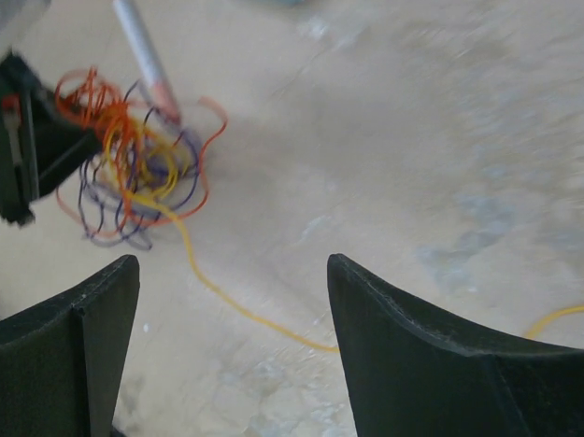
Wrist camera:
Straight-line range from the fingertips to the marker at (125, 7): 0.288m.
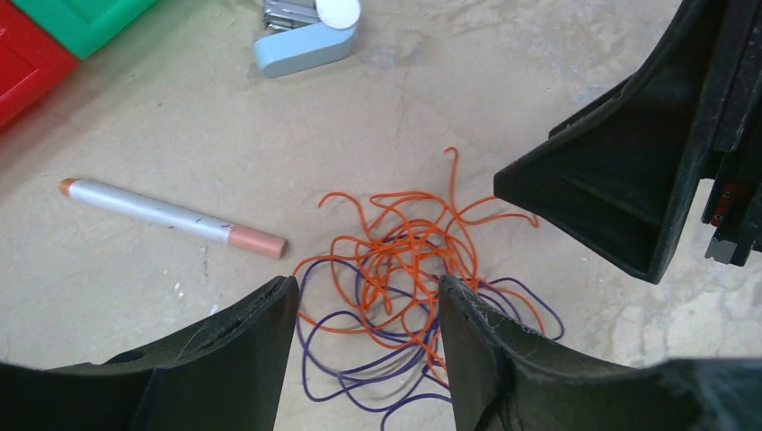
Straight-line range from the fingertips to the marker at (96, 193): 0.169m.
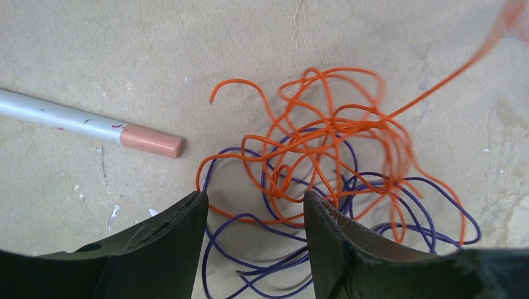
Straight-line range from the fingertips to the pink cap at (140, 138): 0.070m.
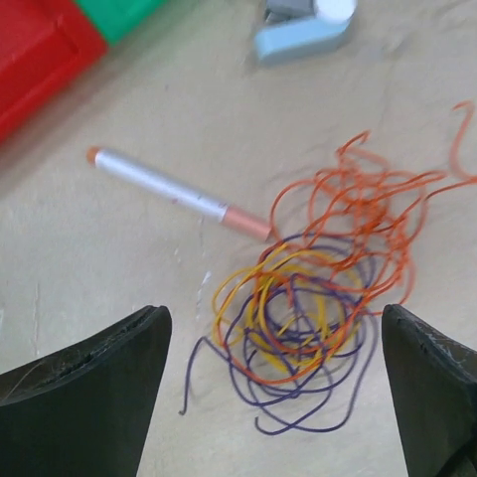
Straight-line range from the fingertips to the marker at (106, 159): 0.177m.
